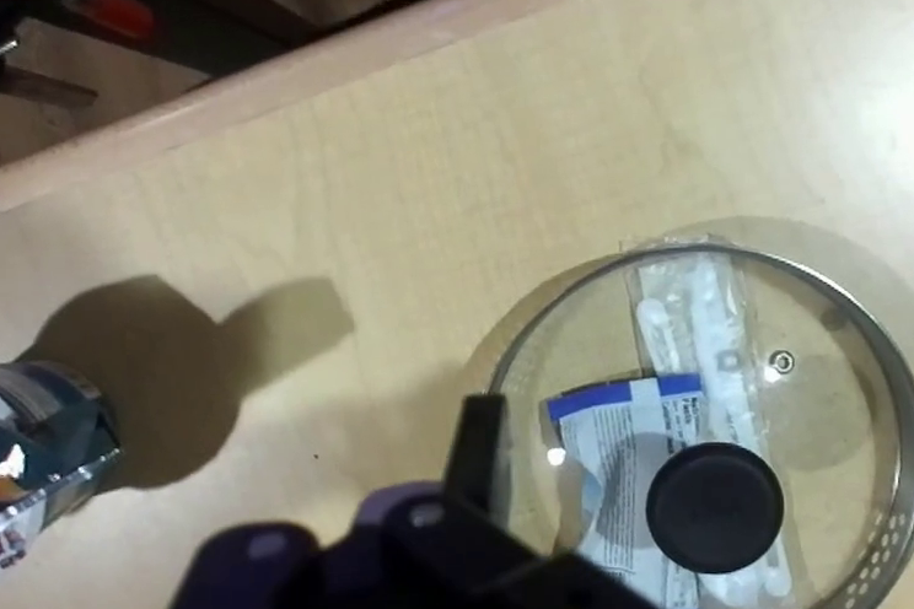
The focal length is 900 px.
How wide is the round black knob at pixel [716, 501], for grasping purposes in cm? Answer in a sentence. Edge to edge, the round black knob at pixel [716, 501] spans 5.4cm.
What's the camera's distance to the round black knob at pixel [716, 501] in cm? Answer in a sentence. The round black knob at pixel [716, 501] has a depth from the camera of 35.2cm.
